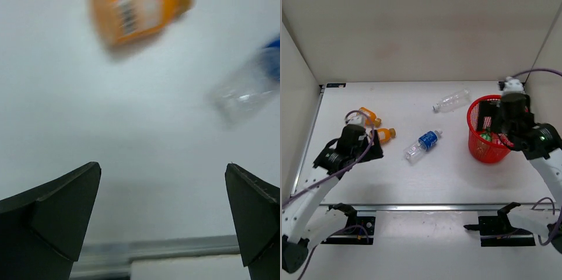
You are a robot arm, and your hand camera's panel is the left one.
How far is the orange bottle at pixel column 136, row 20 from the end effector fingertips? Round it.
17 cm
